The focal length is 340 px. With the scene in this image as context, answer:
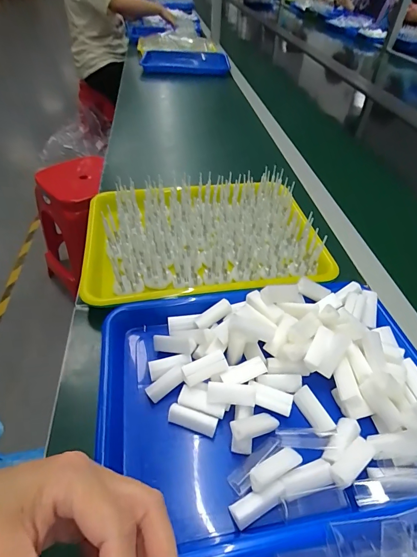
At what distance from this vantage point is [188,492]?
279mm

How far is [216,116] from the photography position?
1.19 m

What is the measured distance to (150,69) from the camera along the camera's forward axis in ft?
3.54

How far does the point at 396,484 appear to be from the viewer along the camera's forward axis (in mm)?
275

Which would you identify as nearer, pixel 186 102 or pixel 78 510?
pixel 78 510

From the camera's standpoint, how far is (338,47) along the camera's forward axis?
2213 millimetres

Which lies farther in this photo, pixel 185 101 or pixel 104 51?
pixel 104 51

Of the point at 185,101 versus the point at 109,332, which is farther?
the point at 185,101

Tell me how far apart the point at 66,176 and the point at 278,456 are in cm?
111.7

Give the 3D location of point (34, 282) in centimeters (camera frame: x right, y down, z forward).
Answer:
(-80.9, 2.1, 156.0)

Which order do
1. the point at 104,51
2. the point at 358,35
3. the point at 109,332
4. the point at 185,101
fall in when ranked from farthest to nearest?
the point at 358,35 → the point at 104,51 → the point at 185,101 → the point at 109,332

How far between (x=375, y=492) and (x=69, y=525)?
22.8 cm

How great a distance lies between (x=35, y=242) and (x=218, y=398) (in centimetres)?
141.7

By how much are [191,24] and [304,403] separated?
5.723 ft

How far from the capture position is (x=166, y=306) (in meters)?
0.40

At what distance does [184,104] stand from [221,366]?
37.85 inches

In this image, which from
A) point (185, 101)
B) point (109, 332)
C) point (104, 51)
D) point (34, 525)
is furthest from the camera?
point (104, 51)

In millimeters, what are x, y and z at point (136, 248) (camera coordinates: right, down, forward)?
(-98, -40, 452)

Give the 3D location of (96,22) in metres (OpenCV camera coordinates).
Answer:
(-0.440, -1.005, 1.322)

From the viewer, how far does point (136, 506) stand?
0.19 m

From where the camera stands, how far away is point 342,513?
26.0 centimetres

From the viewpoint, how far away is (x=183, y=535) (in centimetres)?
25.8

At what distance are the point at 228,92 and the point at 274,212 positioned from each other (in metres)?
0.80
